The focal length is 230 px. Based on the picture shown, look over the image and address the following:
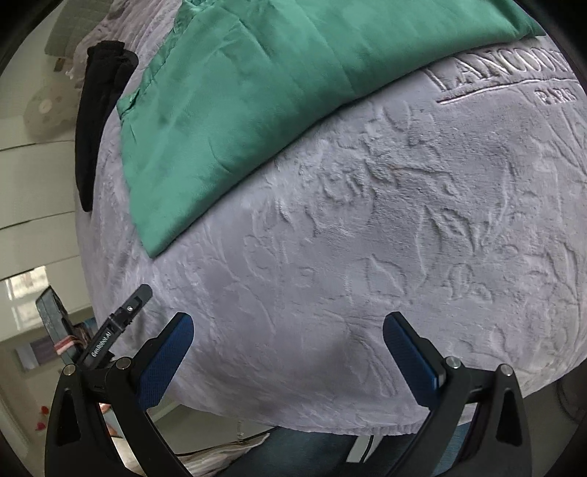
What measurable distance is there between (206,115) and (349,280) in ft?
0.575

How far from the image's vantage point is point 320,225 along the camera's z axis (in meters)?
0.147

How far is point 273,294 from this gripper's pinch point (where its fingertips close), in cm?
4.7

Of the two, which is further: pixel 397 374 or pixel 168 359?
pixel 397 374

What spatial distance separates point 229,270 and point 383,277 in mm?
129

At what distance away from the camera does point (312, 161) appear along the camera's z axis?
0.471 feet

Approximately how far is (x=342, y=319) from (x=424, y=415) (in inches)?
4.55

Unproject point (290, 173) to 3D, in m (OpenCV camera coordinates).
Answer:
(0.001, -0.052, 0.154)

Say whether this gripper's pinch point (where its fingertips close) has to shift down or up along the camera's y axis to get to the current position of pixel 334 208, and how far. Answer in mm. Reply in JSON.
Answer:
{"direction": "up", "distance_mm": 61}

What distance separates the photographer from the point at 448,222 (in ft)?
0.334

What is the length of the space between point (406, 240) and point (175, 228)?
215 millimetres

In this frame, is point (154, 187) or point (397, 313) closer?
point (397, 313)

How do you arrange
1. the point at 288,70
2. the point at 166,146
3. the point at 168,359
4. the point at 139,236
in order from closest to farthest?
the point at 168,359 < the point at 288,70 < the point at 166,146 < the point at 139,236

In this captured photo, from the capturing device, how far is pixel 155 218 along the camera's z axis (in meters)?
0.235

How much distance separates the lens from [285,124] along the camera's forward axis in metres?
0.134

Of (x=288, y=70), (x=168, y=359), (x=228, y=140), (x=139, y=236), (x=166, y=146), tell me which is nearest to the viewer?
(x=168, y=359)

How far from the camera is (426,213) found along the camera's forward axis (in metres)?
0.109

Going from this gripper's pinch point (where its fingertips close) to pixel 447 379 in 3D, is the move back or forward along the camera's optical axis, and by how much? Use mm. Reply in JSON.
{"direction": "back", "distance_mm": 77}

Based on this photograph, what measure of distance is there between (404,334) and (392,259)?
0.173 ft

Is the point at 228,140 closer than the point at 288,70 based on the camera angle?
No

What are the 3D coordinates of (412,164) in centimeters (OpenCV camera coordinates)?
(7.1, -4.7, 10.9)

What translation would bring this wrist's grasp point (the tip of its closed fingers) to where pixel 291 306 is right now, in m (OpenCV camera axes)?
(0.001, 0.008, 0.038)

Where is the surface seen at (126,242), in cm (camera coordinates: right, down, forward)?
(-27.3, -0.8, 30.7)

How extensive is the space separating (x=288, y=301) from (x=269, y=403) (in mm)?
138

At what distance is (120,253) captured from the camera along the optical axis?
1.090 feet

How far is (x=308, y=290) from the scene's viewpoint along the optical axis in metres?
0.158

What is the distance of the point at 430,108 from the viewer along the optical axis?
0.097 meters
